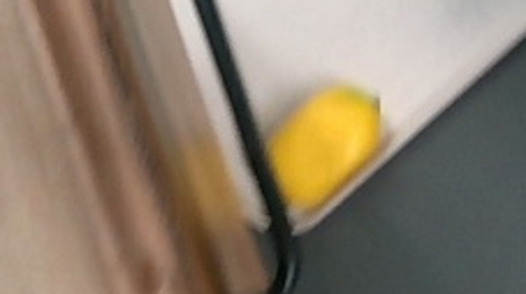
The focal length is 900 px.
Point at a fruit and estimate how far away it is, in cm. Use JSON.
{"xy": [323, 140], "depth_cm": 51.1}
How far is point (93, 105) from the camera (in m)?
0.208
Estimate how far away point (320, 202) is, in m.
0.542
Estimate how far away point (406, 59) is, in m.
0.546
